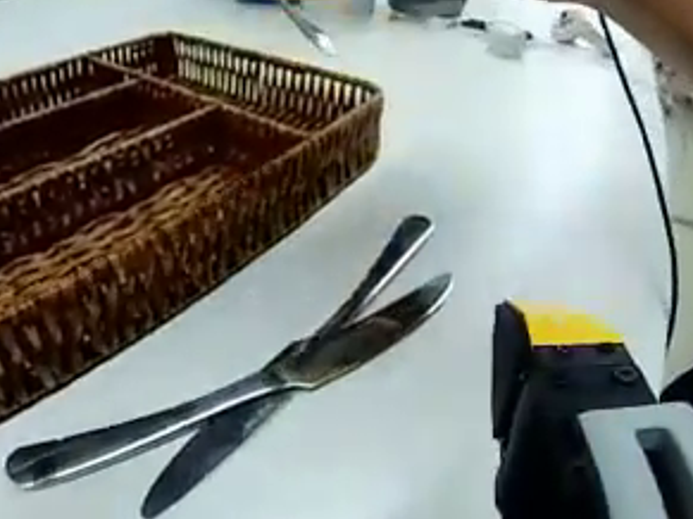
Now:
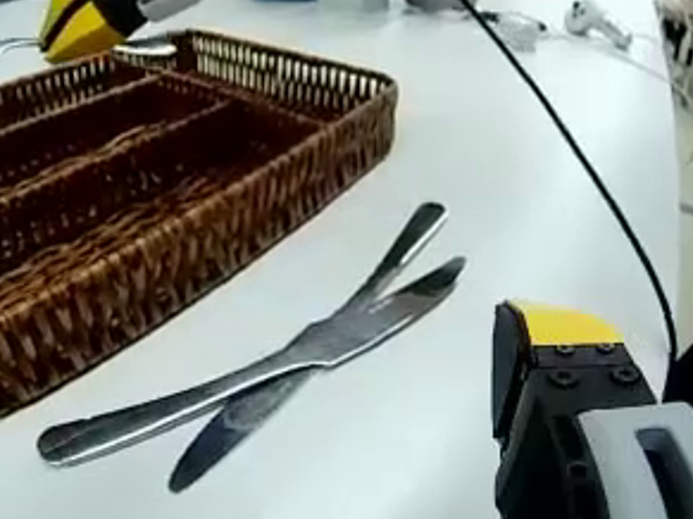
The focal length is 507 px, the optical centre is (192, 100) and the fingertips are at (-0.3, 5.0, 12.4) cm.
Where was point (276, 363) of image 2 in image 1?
[255, 383]
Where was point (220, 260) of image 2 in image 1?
[196, 275]
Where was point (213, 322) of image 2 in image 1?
[188, 341]
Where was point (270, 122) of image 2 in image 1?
[250, 131]
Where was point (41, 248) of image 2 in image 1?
[13, 258]
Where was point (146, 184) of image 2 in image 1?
[121, 194]
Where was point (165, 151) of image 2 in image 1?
[142, 159]
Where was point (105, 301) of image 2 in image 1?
[76, 317]
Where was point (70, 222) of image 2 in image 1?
[42, 231]
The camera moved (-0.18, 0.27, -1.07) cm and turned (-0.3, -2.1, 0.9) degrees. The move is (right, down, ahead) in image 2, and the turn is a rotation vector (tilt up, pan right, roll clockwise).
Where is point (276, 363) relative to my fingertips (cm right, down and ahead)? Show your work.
In image 1: (255, 383)
Lens distortion: too large to triangulate
Depth by eye ≈ 20.2 cm
Right of the camera ≈ 3.7 cm
Down from the camera ≈ 11.7 cm
Offset = (right, down, depth) - fingertips = (3.7, 11.7, 20.2) - (-0.3, 5.0, 12.4) = (4.0, 6.7, 7.8) cm
Would closing now pinch that exact spot? no
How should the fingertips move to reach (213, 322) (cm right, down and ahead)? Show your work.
In image 1: (188, 341)
Lens distortion: too large to triangulate
Depth by eye ≈ 22.9 cm
Right of the camera ≈ 1.0 cm
Down from the camera ≈ 10.7 cm
Offset = (right, down, depth) - fingertips = (1.0, 10.7, 22.9) - (-0.3, 5.0, 12.4) = (1.3, 5.7, 10.5) cm
Would closing now pinch that exact spot? no
